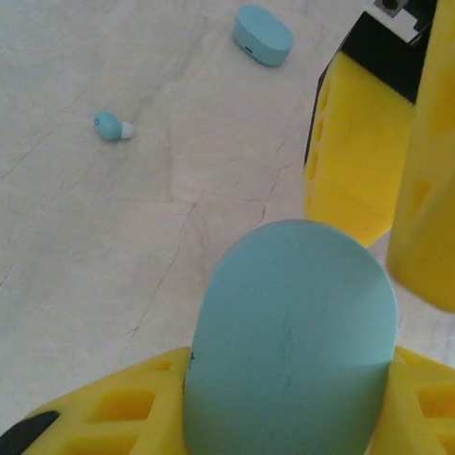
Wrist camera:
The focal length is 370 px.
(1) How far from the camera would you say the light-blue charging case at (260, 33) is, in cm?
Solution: 33.9
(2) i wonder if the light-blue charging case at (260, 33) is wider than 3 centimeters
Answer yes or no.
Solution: yes
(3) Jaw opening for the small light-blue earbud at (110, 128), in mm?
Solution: 17
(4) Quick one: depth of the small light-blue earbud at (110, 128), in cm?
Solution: 26.2
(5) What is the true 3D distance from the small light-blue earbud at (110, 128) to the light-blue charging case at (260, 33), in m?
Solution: 0.167
